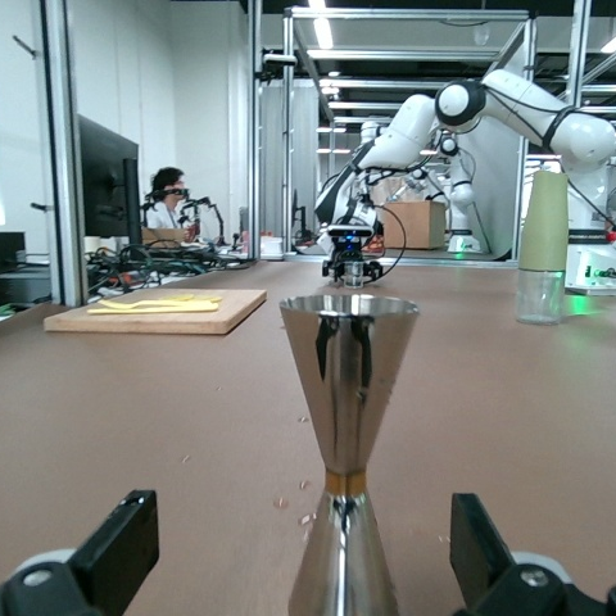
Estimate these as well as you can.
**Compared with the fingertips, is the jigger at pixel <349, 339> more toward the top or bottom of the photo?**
Top.

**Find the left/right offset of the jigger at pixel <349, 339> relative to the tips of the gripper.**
0.5 in to the right.

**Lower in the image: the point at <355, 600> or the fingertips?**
The point at <355, 600>.

